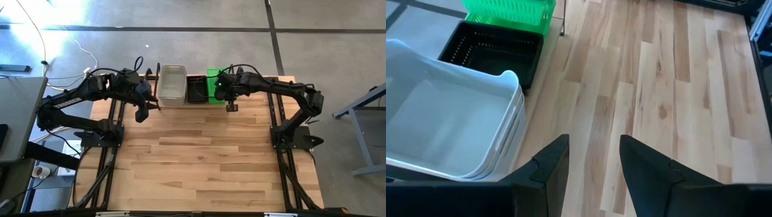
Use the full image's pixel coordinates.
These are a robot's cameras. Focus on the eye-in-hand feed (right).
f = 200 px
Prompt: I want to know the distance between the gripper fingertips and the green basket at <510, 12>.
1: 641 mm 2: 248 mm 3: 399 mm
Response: 3

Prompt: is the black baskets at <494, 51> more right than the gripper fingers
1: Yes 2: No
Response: 2

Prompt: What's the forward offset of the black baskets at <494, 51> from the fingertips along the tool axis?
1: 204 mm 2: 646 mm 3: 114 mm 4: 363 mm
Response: 4

